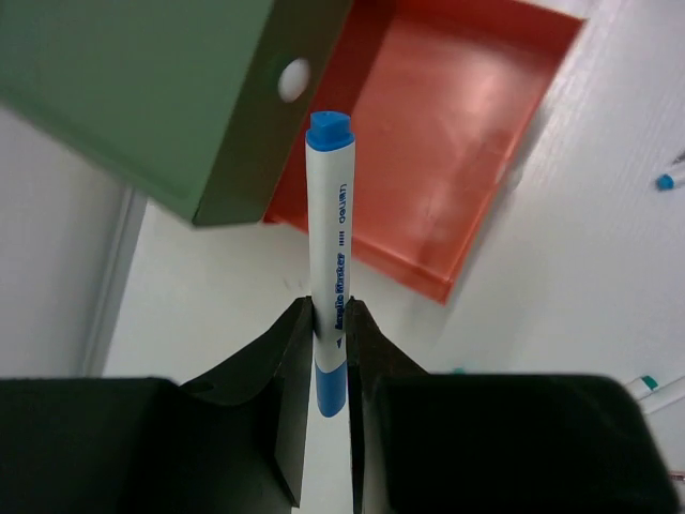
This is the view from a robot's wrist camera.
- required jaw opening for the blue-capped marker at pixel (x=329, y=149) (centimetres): 1.2
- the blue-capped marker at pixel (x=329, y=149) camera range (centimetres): 10.1
